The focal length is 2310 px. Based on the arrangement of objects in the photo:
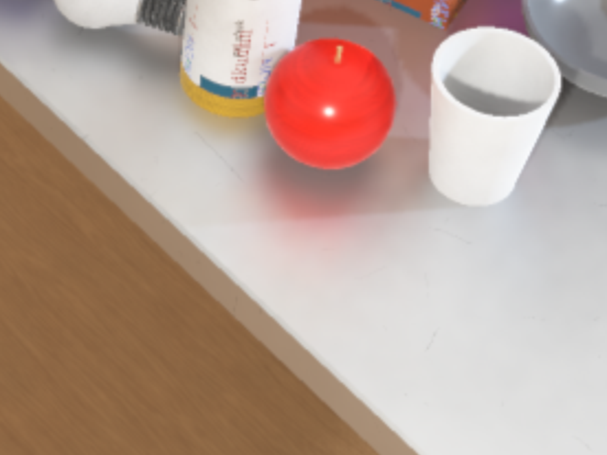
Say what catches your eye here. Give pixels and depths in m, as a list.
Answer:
- cup (495, 86): 1.235 m

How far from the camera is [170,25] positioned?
126.6 centimetres

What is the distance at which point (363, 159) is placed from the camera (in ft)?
4.02

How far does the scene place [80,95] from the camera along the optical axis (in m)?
1.26

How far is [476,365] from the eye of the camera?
3.830 feet

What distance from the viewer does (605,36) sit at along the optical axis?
4.349 ft
